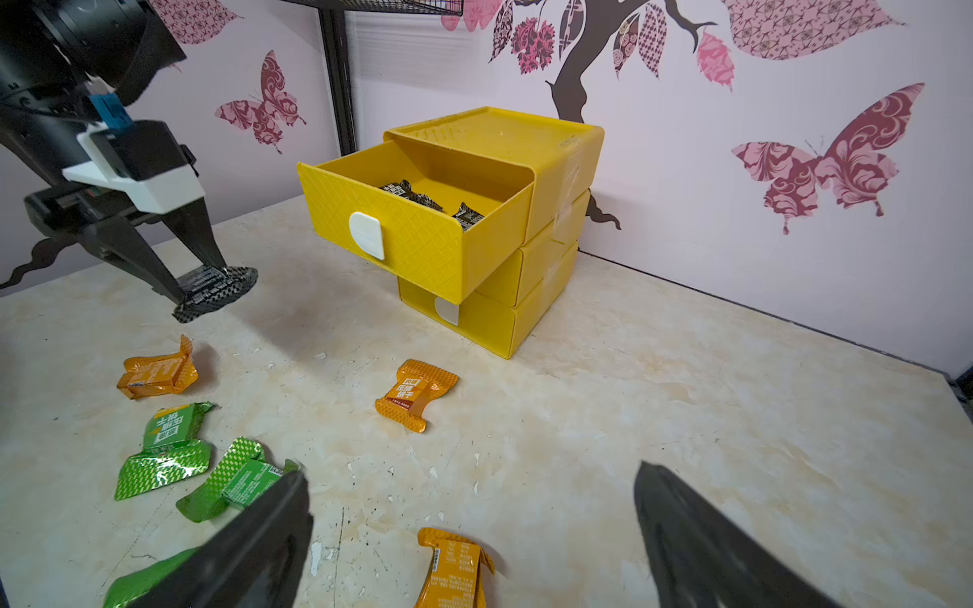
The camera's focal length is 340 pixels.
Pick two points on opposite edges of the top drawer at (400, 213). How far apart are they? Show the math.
Actual size ≈ 20.5 cm
Opposite edges: (304, 190), (522, 242)
Size in pixels = √((522 − 304)² + (242 − 190)²) = 224 px
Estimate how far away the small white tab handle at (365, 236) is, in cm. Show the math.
Actual size ≈ 3.2 cm
Opposite edges: (363, 213), (368, 254)
Size in pixels = √((368 − 363)² + (254 − 213)²) = 41 px
Distance = focal length × actual size / size in pixels = 340 × 3.2 / 41 = 26.5 cm
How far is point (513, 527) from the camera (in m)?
0.29
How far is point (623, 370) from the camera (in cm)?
42.6
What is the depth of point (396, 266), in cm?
29.1
